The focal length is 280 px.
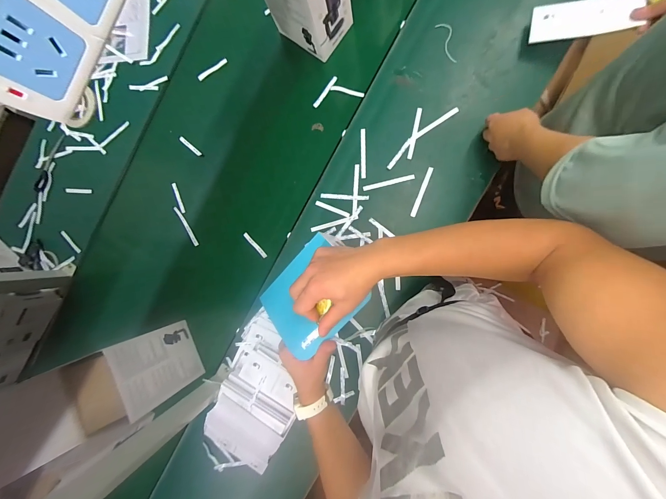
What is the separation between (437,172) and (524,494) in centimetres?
57.5

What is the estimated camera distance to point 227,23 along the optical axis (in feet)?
2.454

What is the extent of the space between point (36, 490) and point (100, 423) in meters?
0.137

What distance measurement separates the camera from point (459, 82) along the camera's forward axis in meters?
0.632

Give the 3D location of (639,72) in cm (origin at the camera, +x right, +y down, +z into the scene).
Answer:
(35.9, -20.8, 33.1)

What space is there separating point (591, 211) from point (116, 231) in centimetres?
111.8

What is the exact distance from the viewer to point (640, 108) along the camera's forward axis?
0.332m

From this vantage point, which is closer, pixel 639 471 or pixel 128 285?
pixel 639 471

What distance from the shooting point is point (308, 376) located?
1.375 feet

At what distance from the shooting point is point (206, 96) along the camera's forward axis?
744mm

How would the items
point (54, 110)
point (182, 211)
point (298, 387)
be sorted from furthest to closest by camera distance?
1. point (182, 211)
2. point (298, 387)
3. point (54, 110)

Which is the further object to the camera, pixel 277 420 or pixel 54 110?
pixel 277 420

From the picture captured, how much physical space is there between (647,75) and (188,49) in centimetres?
92.3

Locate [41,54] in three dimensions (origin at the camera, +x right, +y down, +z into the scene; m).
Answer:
(-0.137, -0.092, 0.133)

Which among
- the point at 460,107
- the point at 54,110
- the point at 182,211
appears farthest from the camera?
the point at 182,211

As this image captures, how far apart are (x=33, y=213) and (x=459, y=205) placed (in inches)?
46.92

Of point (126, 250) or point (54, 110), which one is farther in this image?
point (126, 250)

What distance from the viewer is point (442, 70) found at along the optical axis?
25.06 inches

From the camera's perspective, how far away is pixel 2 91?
0.128m

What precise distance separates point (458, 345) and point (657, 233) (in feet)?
0.681

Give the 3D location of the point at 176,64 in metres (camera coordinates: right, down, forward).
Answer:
(-0.418, -0.493, 0.752)

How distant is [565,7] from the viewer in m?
0.559

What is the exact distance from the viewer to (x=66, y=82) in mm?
147
